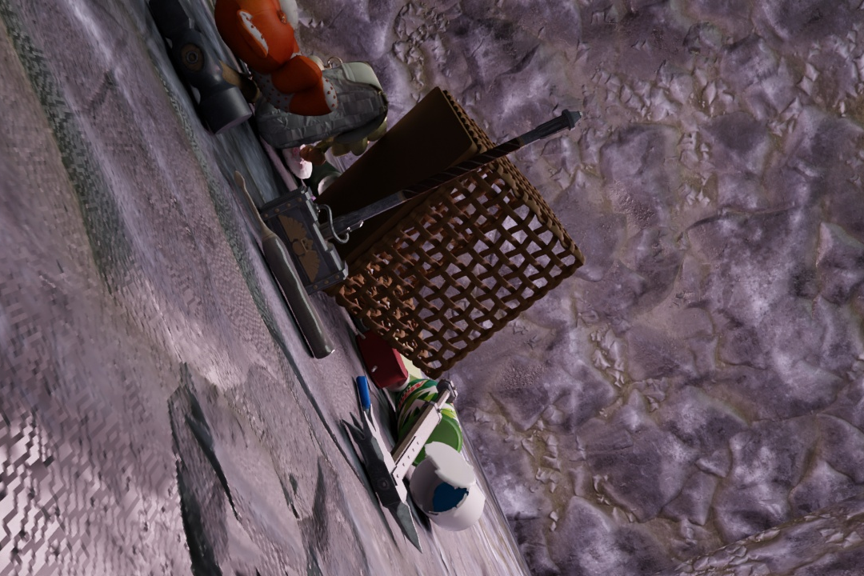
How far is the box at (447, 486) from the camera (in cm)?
88.7
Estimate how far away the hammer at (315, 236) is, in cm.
71.9
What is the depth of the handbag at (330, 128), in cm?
97.6
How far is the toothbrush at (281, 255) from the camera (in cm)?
66.3
